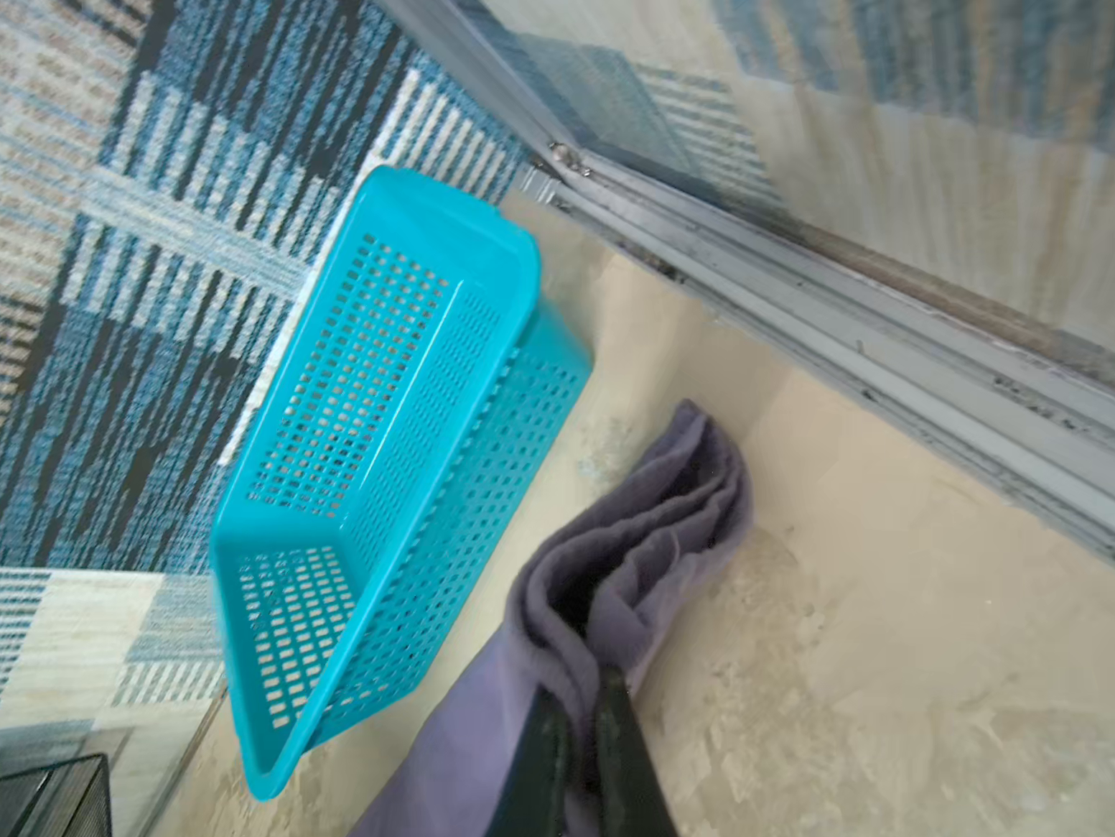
1. What's the turquoise plastic basket's width? I need it in inches. Tell me briefly.
The span of the turquoise plastic basket from edge to edge is 13.8 inches.
